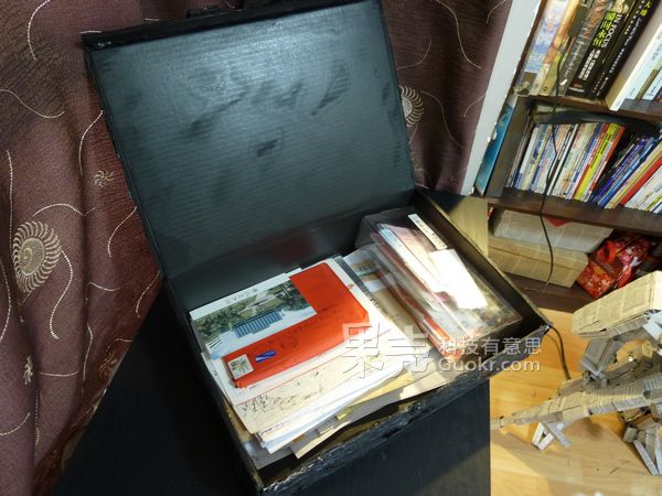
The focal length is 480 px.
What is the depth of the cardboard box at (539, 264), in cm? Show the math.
Endpoints: (488, 250), (582, 271)
True size ≈ 36.6 cm
Apparent size = √((582 - 488)² + (271 - 250)²) = 96 px
Depth = focal length · true size / apparent size = 480 · 36.6 / 96 = 183.0 cm
